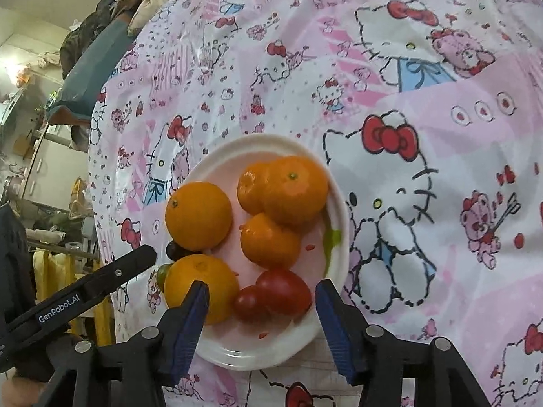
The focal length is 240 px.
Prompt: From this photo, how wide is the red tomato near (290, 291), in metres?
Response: Roughly 0.027 metres.

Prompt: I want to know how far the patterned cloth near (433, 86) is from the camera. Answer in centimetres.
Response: Roughly 12.3 centimetres.

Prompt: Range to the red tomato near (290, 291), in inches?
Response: Roughly 6.0 inches.

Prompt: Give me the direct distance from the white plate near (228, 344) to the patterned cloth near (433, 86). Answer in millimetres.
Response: Roughly 260 millimetres.

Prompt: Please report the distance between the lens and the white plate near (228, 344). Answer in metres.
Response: Roughly 0.183 metres.

